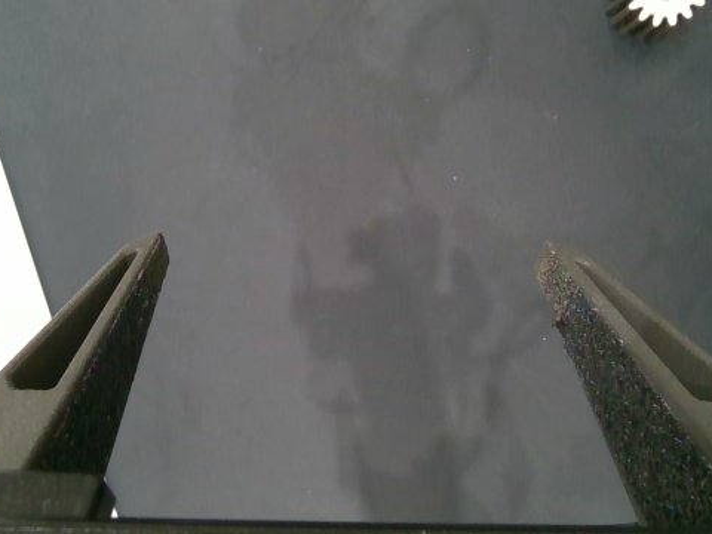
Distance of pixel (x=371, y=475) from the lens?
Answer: About 33.8 centimetres.
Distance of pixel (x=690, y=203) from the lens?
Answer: About 31.2 centimetres.
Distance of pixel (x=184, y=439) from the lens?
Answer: About 34.0 centimetres.
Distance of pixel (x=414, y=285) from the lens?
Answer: About 32.3 centimetres.
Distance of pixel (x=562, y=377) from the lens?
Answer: About 32.7 centimetres.
